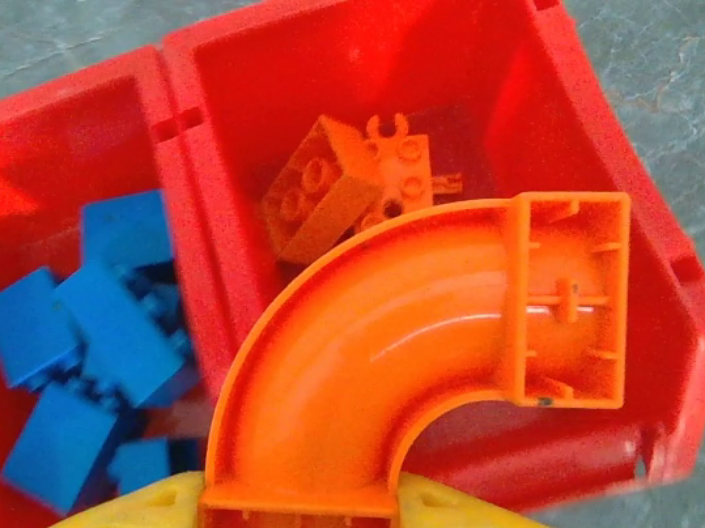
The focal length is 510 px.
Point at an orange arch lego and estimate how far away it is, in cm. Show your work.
Position in the image: (450, 306)
Edges: (224, 389), (620, 403)
Size in the image = sqrt((620 - 224)**2 + (403 - 389)**2) = 396 px
Physical size ~ 6.2 cm
Distance from the camera = focal length * physical size / size in the image = 510 * 6.2 / 396 = 8.0 cm
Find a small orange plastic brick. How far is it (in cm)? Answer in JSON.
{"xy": [328, 183], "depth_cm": 18.6}
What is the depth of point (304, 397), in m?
0.09
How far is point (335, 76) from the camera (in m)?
0.19
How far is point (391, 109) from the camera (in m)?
0.22
